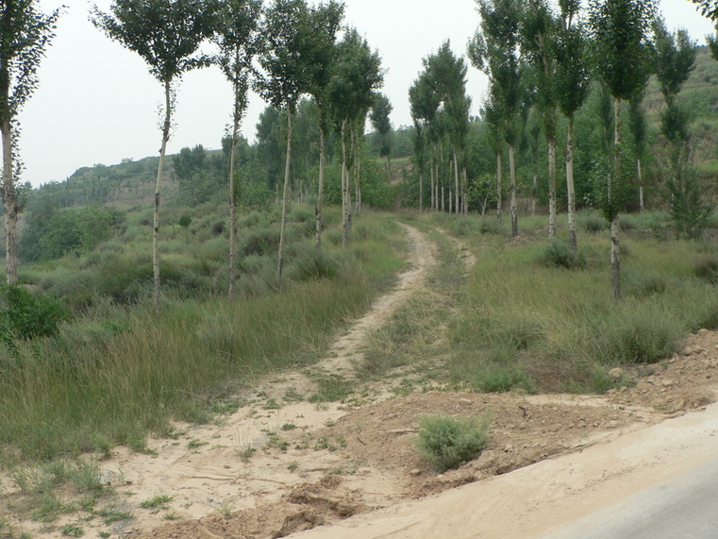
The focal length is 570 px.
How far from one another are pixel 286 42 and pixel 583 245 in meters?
12.7

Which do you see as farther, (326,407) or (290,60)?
(290,60)

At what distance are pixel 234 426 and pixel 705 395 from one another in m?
5.46

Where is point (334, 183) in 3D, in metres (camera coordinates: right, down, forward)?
(-2.04, -7.15, 47.40)

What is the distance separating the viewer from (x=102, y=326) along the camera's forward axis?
1041 centimetres

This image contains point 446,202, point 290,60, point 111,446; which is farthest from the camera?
point 446,202

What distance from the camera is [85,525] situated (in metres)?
4.49

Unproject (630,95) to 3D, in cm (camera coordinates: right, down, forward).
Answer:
(588, -375, 1221)

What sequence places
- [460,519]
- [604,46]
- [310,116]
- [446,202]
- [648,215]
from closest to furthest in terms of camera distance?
[460,519]
[604,46]
[310,116]
[648,215]
[446,202]

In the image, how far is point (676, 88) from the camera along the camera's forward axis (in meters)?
31.4

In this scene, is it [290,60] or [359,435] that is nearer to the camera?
[359,435]

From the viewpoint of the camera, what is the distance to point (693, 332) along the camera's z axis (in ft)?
30.8

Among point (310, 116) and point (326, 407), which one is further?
point (310, 116)

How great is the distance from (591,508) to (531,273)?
40.8 feet

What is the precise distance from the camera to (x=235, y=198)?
1831 centimetres

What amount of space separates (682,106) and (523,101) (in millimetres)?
8994

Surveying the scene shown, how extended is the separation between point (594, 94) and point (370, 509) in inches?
1789

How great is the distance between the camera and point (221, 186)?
70.6 meters

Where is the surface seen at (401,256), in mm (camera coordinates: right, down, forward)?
(1781, -556, 23882)

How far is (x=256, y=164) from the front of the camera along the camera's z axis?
2492 inches

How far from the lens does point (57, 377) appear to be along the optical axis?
8327 millimetres

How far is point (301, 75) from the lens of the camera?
18842 millimetres

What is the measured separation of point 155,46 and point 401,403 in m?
13.1
